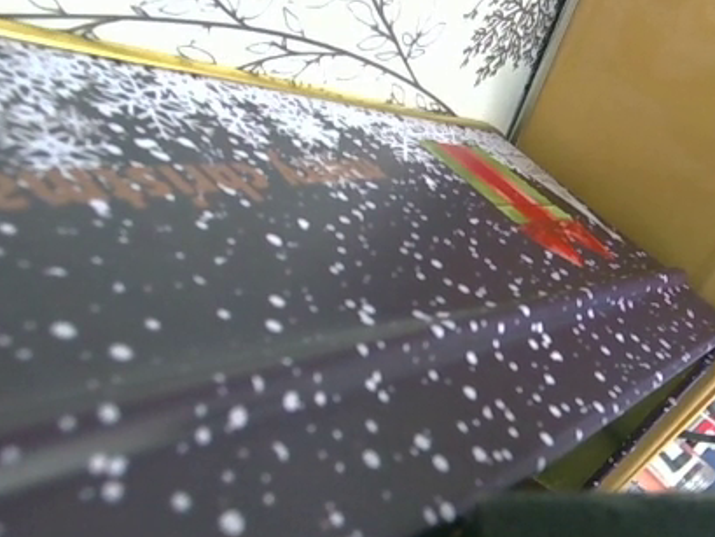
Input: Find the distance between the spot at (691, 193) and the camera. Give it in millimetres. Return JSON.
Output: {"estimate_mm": 100}
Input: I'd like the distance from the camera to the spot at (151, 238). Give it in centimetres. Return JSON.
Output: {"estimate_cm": 4.9}
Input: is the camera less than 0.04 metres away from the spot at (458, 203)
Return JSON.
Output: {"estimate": false}
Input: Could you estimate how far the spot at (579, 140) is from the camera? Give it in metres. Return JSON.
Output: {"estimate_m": 0.116}
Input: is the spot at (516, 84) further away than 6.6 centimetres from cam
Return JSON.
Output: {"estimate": true}
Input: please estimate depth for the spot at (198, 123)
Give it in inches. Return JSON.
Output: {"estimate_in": 2.6}
